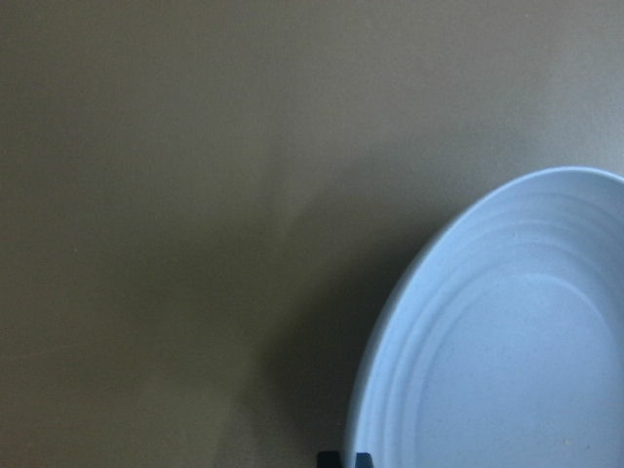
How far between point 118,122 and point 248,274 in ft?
0.235

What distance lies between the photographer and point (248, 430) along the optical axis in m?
0.176

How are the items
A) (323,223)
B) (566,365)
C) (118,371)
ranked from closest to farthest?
(118,371)
(323,223)
(566,365)

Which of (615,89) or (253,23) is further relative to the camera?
(615,89)

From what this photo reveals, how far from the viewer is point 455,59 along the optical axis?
204 millimetres

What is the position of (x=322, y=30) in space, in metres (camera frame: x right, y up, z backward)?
(0.004, 0.083, -0.183)

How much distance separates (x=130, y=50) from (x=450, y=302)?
0.156m

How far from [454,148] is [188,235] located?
12.3 cm

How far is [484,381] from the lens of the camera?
0.196 m

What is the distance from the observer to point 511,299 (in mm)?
203

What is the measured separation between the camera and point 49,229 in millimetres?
153

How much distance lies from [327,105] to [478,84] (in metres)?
0.076

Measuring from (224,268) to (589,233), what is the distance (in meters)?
0.165

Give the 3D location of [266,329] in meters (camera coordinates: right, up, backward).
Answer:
(-0.018, -0.036, -0.178)

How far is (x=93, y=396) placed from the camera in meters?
0.158

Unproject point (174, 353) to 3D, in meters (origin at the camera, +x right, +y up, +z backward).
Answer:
(-0.051, -0.043, -0.166)

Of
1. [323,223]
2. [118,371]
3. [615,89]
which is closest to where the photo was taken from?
[118,371]

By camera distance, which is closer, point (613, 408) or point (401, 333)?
point (401, 333)

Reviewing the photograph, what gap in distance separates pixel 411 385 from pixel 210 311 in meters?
0.085

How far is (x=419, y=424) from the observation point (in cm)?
18.2

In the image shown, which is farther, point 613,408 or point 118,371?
point 613,408

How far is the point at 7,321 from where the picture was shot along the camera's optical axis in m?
0.149

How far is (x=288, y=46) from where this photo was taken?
0.179 meters
